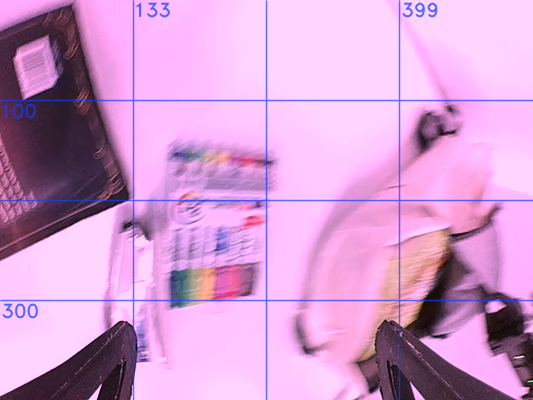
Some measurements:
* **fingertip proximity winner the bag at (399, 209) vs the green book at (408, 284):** The bag
